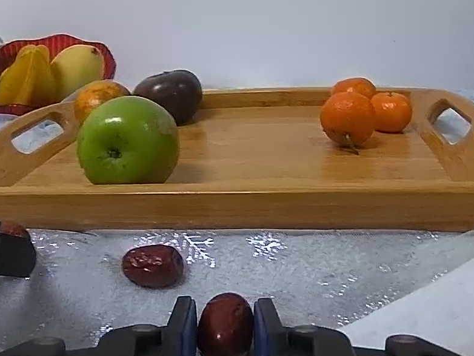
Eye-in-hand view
If the green apple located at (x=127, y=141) started tipping sideways toward the orange located at (x=393, y=108), which side of the green apple, left or right as the camera sees it, would need a brace? Answer in JSON.
=> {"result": "right"}
If the image is given a quarter turn clockwise, would the orange located at (x=393, y=108) end up above or below the green apple? Answer in JSON.
=> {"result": "below"}
In the OpenGL convention, where the camera looks down the negative z axis, which object has a z value nearer to zero, the green apple or the dark round fruit located at (x=177, y=91)? Answer in JSON.
=> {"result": "the green apple"}
